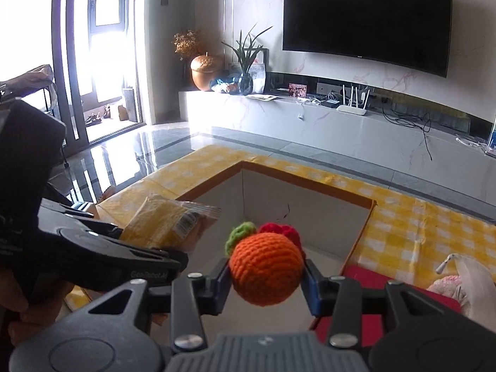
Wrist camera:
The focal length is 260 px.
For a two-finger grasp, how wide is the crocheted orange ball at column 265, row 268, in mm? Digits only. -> 34
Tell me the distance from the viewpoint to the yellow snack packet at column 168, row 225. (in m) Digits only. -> 0.210
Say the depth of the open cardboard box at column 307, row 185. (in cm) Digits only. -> 35.3
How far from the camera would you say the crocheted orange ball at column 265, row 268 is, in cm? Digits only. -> 11.0
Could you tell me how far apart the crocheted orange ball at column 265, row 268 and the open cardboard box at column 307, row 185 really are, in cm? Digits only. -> 25.4
